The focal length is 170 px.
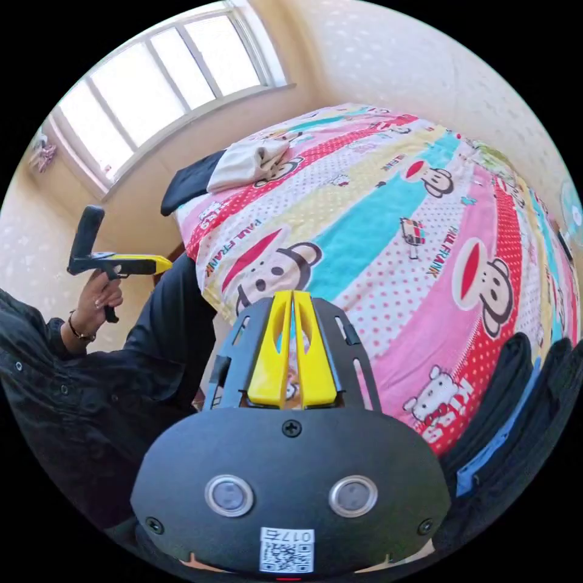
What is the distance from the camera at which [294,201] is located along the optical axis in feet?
1.333

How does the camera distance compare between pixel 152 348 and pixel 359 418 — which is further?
pixel 152 348

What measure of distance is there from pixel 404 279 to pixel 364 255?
0.087 metres

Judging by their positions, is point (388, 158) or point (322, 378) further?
point (388, 158)

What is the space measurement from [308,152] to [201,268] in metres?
0.588

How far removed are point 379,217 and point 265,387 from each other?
0.405m

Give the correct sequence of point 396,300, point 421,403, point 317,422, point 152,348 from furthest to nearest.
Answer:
point 152,348 > point 396,300 > point 421,403 > point 317,422

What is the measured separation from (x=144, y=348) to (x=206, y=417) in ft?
1.574

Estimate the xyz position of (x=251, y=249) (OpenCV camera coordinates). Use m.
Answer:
(-0.093, -0.107, 0.373)

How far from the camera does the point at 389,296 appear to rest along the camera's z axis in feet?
0.868

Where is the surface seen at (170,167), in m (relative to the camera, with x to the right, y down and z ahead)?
(-1.005, -1.065, 0.946)

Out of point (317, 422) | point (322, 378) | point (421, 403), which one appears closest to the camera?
point (317, 422)

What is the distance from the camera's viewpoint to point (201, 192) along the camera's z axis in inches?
22.60

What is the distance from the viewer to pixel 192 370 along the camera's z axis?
42.0 centimetres

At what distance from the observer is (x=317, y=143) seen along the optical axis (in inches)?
21.78

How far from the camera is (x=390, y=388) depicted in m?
0.202

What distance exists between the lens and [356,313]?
268mm

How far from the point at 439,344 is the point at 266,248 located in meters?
0.379

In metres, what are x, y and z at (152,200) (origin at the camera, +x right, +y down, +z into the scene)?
(-1.216, -0.832, 1.032)

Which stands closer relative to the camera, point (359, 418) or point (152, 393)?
point (359, 418)

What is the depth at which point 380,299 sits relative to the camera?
10.50 inches

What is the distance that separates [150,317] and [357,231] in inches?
22.47

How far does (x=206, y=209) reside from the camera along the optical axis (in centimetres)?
49.3
